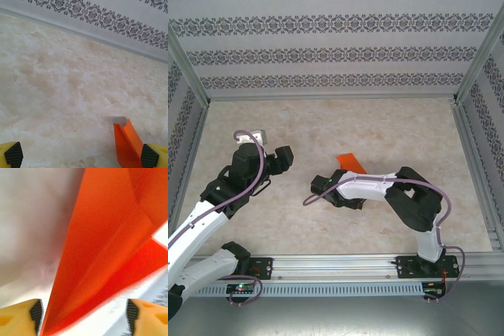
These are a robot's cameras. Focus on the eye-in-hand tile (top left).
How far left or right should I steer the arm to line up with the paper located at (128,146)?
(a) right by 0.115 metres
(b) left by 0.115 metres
(a) right by 0.115 metres

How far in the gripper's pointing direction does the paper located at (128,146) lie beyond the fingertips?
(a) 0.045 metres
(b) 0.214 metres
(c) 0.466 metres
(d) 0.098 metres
(b) 0.214 metres

